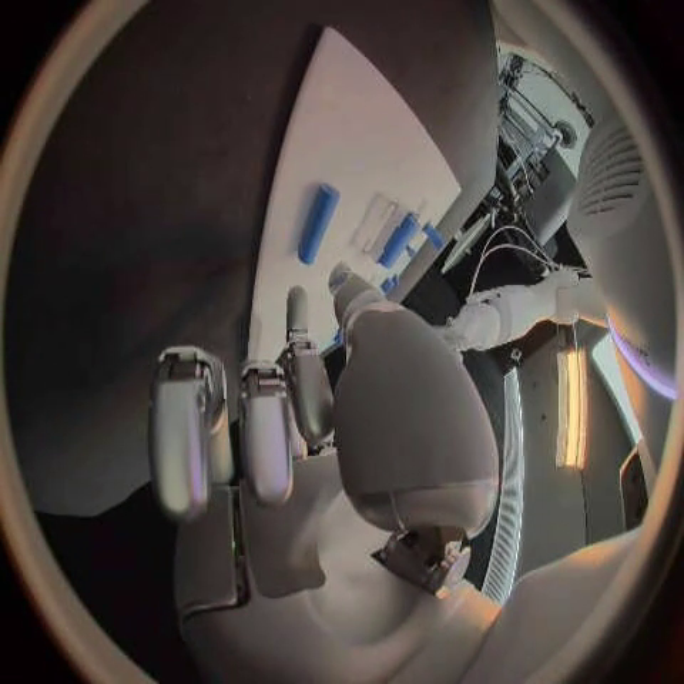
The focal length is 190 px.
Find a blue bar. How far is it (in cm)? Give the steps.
Position in the image: (327, 198)
Opposite edges: (302, 261), (330, 188)
Size in the image = √((330 − 302)² + (261 − 188)²) = 78 px
Physical size ≈ 4.7 cm
Distance = focal length × physical size ÷ size in the image = 190 × 4.7 ÷ 78 = 11.4 cm
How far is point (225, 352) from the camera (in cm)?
17.3
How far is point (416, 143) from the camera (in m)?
0.129
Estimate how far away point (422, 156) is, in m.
0.147
